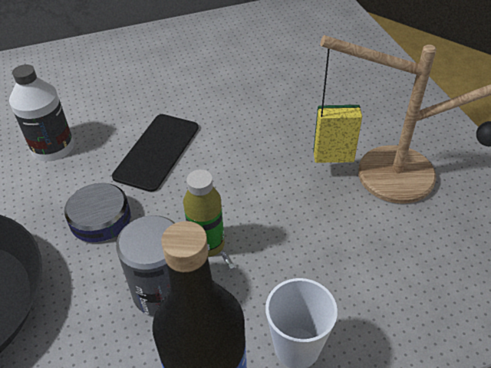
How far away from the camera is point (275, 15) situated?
111.9cm

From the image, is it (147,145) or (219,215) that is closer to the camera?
(219,215)

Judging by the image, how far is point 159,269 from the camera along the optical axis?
22.98 inches

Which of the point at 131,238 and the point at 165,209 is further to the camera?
the point at 165,209

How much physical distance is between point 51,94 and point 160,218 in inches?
11.73

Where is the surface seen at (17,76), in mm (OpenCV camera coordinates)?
(-315, -149, 749)

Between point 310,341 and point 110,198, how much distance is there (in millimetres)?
349

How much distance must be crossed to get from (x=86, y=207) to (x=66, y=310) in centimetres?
14.0

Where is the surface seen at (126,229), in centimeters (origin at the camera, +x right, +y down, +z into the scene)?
(-13.3, 5.1, 61.0)

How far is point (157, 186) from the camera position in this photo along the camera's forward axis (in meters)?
0.79

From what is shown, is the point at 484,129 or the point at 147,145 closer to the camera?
the point at 484,129

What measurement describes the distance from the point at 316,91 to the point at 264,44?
0.17 m

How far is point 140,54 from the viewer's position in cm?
103.4

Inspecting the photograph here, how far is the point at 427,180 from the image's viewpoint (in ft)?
2.56

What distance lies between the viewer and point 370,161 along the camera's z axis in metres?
0.81

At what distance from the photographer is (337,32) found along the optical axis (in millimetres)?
1071

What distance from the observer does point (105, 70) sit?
39.48 inches
